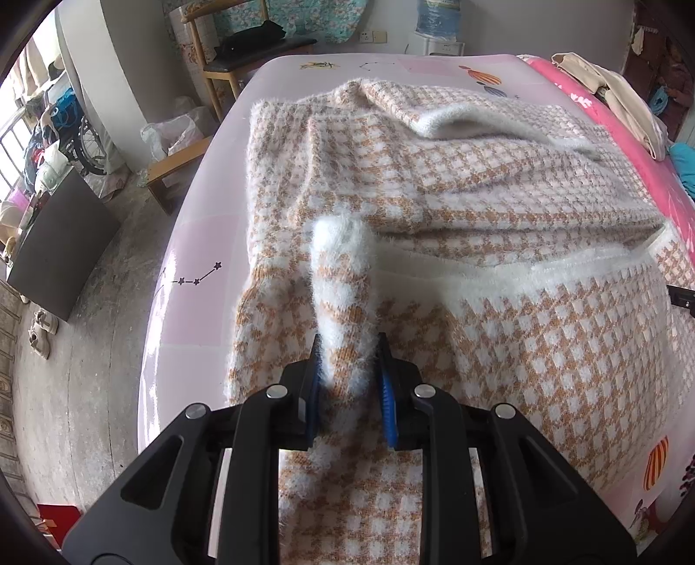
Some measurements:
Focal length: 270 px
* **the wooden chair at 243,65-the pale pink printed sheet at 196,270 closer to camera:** The pale pink printed sheet
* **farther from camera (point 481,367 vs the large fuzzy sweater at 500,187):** The large fuzzy sweater at 500,187
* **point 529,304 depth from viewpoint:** 4 inches
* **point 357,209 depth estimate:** 5 inches
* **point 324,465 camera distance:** 3 inches
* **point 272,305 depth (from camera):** 5 inches
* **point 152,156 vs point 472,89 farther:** Point 152,156
